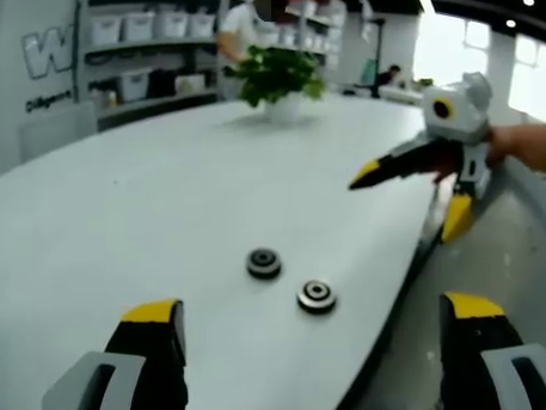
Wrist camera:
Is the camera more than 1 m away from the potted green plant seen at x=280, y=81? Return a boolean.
false
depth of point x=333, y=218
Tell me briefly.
About 0.41 m from the camera.
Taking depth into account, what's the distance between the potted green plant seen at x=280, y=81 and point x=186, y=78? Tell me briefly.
About 1.91 m.
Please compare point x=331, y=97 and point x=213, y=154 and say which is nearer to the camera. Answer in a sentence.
Point x=213, y=154 is the nearer one.
